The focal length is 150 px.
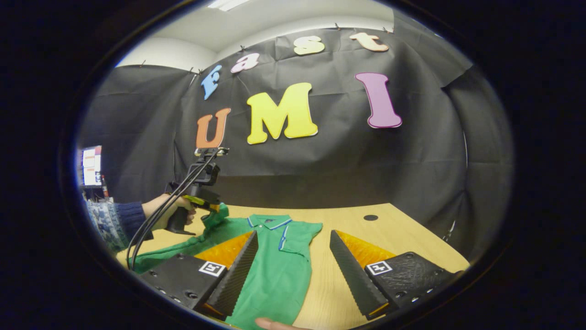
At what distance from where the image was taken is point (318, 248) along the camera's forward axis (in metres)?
0.331

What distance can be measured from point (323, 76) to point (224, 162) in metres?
0.720

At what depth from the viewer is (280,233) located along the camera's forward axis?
420mm

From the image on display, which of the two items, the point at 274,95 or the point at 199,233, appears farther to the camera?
the point at 274,95

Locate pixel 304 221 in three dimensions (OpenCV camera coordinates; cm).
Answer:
(3.6, 22.2, 51.8)

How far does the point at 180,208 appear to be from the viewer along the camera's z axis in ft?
0.821

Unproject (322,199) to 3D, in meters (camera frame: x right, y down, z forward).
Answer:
(0.124, 0.152, 0.619)

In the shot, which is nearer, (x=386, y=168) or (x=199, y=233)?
(x=199, y=233)

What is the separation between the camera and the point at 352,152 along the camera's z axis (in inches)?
21.47

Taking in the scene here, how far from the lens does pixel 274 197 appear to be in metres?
0.666

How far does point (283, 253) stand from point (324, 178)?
37.7 cm

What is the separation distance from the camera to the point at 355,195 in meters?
0.586

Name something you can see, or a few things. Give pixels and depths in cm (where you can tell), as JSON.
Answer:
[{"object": "worktop", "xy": [412, 243]}, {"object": "shirt", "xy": [274, 270], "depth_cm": 24.6}]

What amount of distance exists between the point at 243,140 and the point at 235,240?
2.128ft

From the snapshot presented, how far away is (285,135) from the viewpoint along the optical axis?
62.3 centimetres

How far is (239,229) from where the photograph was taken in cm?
43.9

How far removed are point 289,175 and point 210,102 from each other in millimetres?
812

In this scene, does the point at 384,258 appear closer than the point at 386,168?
Yes
